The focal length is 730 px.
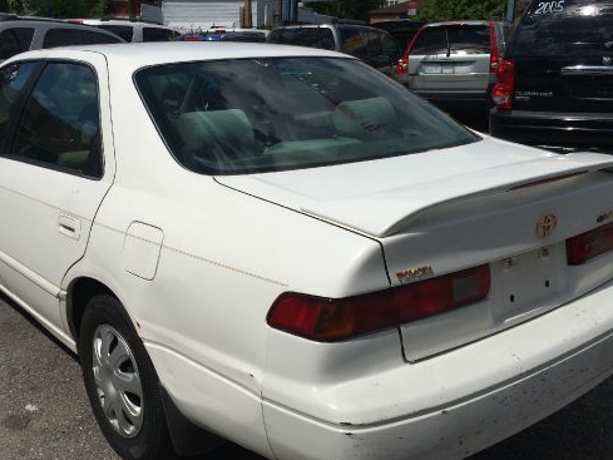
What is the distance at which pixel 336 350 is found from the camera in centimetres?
197

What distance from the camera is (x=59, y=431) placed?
10.1 feet

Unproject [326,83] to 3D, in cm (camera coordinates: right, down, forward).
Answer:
(9, -66, 329)

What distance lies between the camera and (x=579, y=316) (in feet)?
8.19

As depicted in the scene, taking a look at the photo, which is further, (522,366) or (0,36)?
(0,36)

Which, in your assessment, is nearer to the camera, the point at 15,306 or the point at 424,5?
the point at 15,306

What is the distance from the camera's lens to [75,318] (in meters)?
3.06

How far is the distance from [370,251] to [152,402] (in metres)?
1.07

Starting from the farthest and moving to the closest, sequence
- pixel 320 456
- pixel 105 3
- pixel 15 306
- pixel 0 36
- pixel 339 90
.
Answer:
pixel 105 3 > pixel 0 36 > pixel 15 306 > pixel 339 90 > pixel 320 456

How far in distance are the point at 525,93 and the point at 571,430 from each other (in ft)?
13.9

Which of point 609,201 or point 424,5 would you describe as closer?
point 609,201

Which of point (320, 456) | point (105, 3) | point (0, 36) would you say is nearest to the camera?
point (320, 456)

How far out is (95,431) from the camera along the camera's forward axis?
3080 millimetres

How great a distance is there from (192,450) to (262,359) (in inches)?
28.1

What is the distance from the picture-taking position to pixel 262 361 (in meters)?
2.06

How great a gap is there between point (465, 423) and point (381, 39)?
511 inches

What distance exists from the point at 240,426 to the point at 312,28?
11.4m

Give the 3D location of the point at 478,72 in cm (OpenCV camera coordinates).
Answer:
(260, -239, 1117)

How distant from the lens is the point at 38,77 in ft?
11.5

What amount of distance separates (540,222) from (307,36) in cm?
1101

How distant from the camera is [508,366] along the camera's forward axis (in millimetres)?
2181

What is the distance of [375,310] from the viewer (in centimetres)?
201

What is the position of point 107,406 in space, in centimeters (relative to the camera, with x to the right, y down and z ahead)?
(-79, 70, 288)
